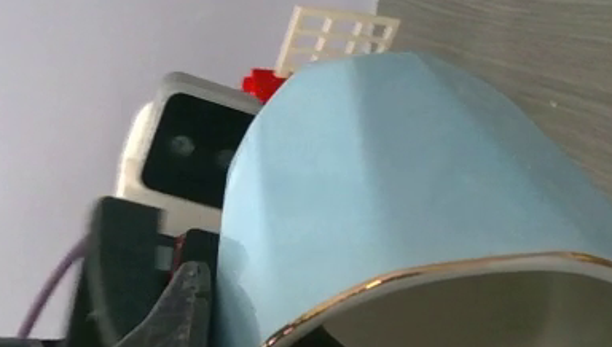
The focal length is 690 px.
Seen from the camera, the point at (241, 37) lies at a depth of 70.6 cm.
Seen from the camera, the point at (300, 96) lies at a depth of 15.8 cm.
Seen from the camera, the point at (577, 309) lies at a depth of 14.7 cm.
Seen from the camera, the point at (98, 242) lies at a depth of 20.6 cm.
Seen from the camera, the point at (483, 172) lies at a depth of 11.7 cm.
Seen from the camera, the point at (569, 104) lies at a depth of 41.6 cm.
